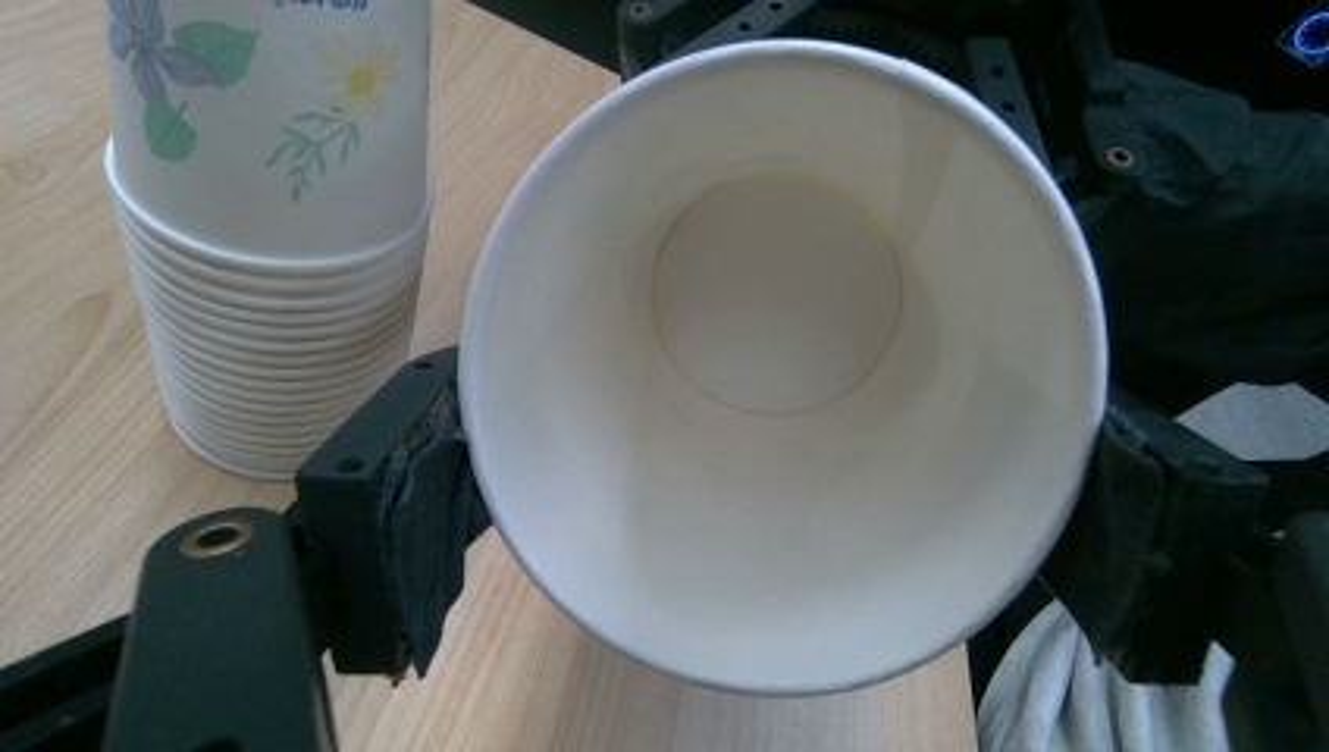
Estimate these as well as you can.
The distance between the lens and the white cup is 5.5 inches.
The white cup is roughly 2.9 inches across.
